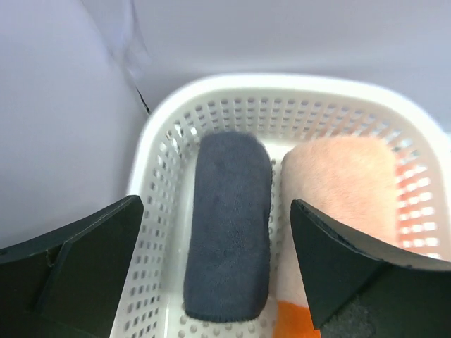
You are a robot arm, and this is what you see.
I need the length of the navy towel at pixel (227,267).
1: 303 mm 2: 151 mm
2
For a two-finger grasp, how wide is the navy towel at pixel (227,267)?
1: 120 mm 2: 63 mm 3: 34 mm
2
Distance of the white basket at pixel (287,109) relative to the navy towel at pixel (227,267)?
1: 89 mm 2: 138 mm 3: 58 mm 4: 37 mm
2
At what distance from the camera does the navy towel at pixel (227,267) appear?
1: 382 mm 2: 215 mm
2
